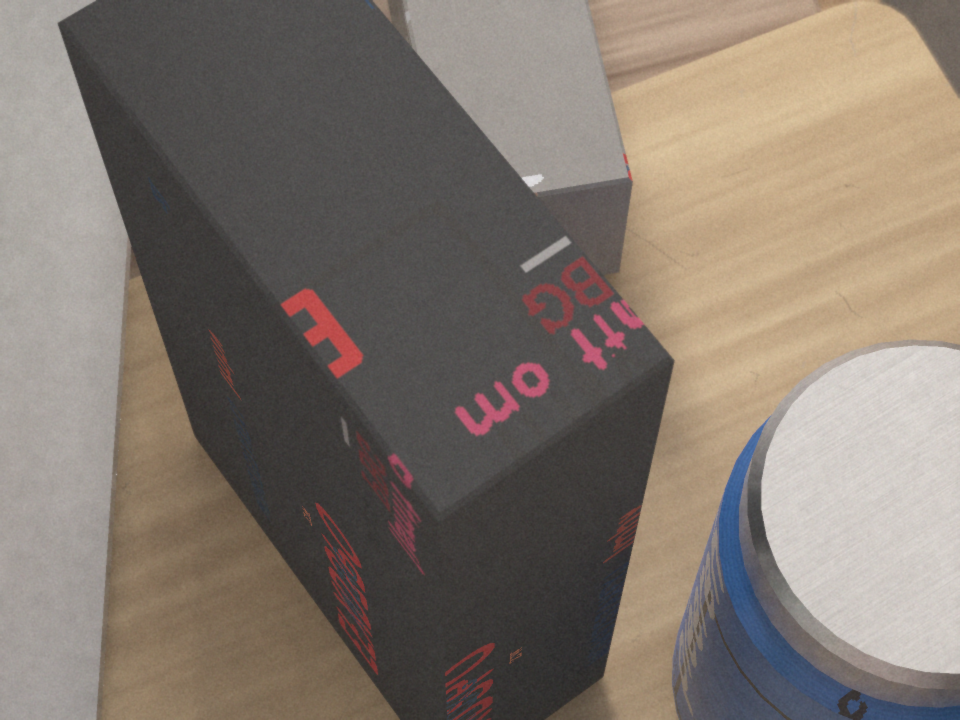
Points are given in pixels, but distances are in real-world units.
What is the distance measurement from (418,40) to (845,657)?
7.18 inches

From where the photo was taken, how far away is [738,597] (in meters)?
0.339

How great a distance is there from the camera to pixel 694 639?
1.259ft

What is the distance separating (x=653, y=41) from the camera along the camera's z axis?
497 mm

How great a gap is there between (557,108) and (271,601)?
0.121 m

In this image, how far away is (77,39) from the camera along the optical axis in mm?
299

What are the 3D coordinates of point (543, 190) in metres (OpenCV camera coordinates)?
(0.013, -0.035, 0.427)

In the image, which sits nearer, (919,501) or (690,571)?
(919,501)

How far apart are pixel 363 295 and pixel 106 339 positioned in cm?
18.5

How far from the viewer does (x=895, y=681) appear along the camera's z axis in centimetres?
31.6

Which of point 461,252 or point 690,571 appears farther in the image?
point 690,571

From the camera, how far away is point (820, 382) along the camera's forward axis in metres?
0.334

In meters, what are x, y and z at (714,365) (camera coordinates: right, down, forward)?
(0.052, 0.001, 0.459)

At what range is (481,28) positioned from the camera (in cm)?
44.3

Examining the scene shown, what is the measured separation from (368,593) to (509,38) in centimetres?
13.9

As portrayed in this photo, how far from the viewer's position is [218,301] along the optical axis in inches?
12.60

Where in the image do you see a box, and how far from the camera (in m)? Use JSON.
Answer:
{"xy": [381, 341], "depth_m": 0.280}

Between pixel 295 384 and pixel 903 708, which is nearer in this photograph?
pixel 295 384
